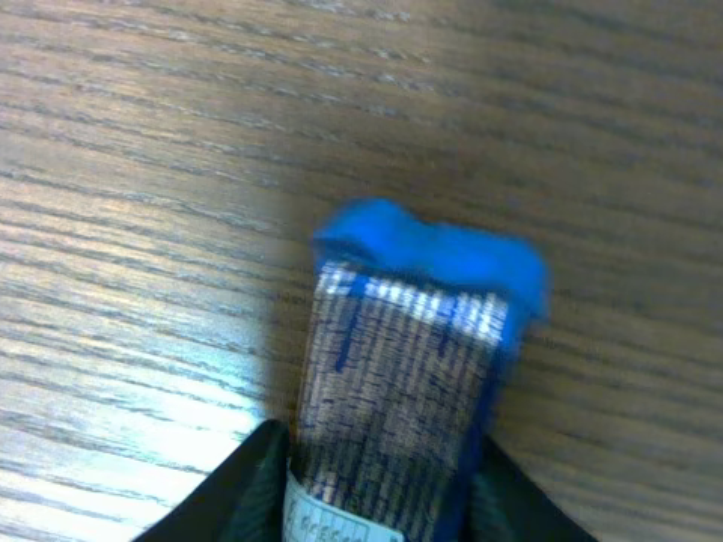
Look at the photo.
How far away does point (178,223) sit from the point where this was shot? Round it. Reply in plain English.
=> Point (178,223) sits 10 centimeters from the camera.
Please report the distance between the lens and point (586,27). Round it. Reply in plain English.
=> In this image, the depth of point (586,27) is roughly 9 centimeters.
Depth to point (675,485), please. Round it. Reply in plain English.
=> The image puts point (675,485) at a depth of 9 centimeters.
